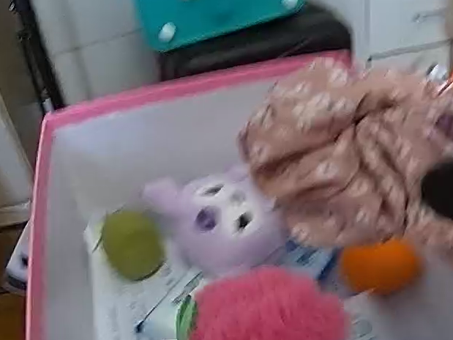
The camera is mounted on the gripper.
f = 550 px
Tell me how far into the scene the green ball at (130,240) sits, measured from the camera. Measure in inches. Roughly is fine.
14 in
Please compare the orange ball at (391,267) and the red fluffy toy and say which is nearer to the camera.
The red fluffy toy
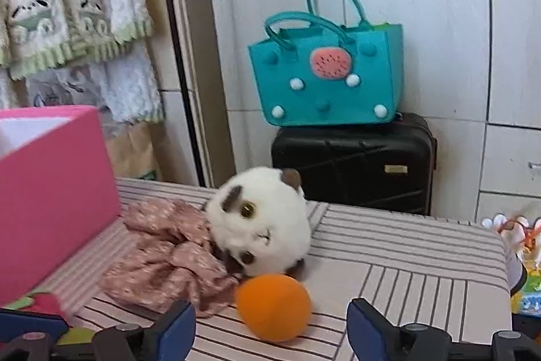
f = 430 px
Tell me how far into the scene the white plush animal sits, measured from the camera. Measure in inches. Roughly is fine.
10 in
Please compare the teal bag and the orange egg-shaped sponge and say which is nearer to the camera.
The orange egg-shaped sponge
